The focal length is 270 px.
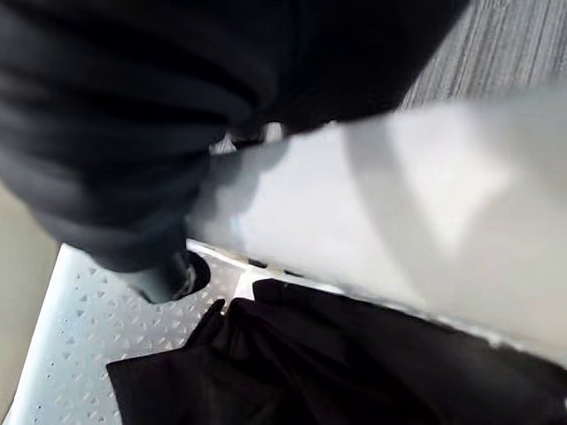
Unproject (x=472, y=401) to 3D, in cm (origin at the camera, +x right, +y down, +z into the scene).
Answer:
(8.0, 7.2, 10.9)

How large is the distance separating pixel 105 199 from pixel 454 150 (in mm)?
87

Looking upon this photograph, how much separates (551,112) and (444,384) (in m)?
0.11

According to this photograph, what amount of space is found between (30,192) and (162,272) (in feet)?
0.14

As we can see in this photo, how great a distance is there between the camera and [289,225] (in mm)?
87

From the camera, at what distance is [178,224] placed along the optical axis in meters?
0.09

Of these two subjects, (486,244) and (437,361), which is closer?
(486,244)

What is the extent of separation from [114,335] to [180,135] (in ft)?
0.65

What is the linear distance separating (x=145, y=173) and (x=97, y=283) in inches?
6.39

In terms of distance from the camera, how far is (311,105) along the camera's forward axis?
119 millimetres

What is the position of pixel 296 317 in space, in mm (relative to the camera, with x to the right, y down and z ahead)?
(10, 50, 144)

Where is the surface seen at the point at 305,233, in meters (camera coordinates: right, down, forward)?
(0.009, 0.003, 0.085)

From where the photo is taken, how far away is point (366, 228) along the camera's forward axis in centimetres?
7.2

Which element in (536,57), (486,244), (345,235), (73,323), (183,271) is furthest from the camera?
(536,57)

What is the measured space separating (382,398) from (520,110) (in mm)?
115

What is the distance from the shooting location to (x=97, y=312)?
0.626 feet

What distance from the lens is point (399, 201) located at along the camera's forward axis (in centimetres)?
6.4

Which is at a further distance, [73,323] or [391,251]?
[73,323]

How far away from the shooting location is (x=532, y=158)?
1.86 inches

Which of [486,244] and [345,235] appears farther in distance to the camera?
[345,235]

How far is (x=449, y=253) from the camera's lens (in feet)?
0.20

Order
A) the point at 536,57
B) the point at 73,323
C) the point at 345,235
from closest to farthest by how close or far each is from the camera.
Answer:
the point at 345,235 → the point at 73,323 → the point at 536,57

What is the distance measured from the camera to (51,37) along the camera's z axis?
2.01 inches
